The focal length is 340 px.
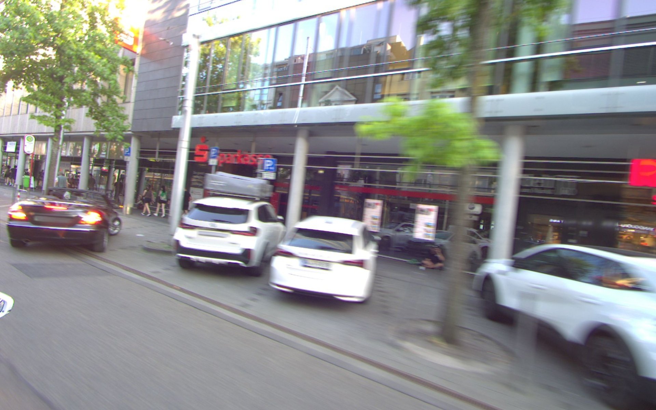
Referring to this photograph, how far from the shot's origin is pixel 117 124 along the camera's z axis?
13.4m

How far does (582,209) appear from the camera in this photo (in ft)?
32.0

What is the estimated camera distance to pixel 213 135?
14.6 meters

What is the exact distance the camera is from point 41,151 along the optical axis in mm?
23081

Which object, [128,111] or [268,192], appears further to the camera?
[128,111]

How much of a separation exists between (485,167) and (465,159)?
1.14 m

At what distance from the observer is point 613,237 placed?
936cm

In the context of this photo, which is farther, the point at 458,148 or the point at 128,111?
the point at 128,111

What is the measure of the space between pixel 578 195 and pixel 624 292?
24.5 feet

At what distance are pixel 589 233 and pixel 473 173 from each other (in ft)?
24.2

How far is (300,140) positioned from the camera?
11.4 metres

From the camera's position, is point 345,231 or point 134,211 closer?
point 345,231

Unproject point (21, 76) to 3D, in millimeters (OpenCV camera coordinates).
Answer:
(-11576, -4982, 12670)

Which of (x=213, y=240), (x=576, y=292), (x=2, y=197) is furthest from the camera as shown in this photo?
(x=2, y=197)

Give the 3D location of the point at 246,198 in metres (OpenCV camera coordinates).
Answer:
(-1.90, -0.35, 7.77)

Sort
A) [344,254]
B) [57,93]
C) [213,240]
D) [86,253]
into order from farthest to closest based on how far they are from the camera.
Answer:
[57,93], [86,253], [213,240], [344,254]

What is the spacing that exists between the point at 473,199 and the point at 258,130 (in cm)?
924

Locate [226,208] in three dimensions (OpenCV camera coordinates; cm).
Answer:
(-208, -11, 681)

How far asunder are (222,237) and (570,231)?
31.8 ft

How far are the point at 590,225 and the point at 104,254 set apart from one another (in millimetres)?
12897

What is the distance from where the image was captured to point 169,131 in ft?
48.6

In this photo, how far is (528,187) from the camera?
10496 millimetres

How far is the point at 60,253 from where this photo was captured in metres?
7.44
